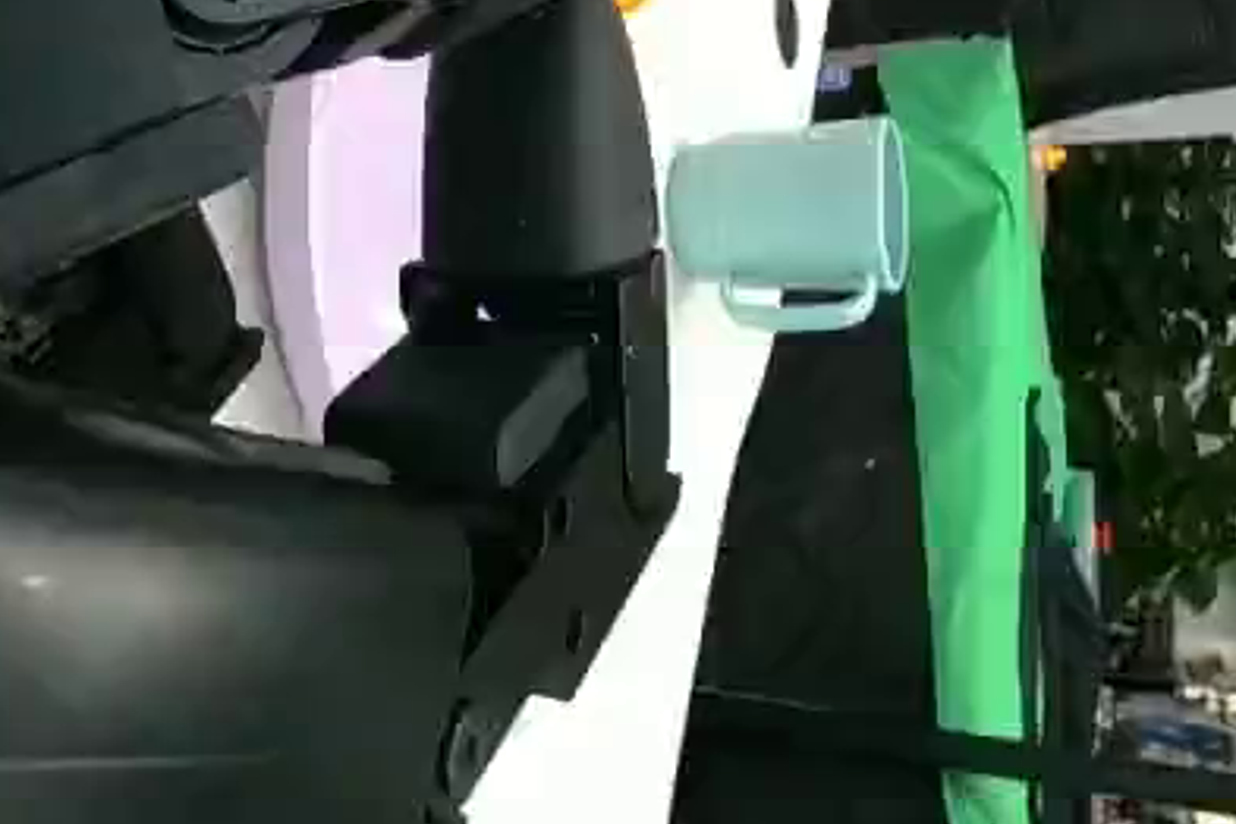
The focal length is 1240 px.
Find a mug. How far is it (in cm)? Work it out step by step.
Pixel: (787, 215)
Edge pixels: (778, 135), (803, 331)
Apparent size = √((803 − 778)² + (331 − 135)²) = 198 px
True size ≈ 9.0 cm
Distance from the camera = focal length × true size ÷ apparent size = 1240 × 9.0 ÷ 198 = 56.4 cm
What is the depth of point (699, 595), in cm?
58.0
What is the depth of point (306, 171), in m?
0.281
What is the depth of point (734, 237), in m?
0.557
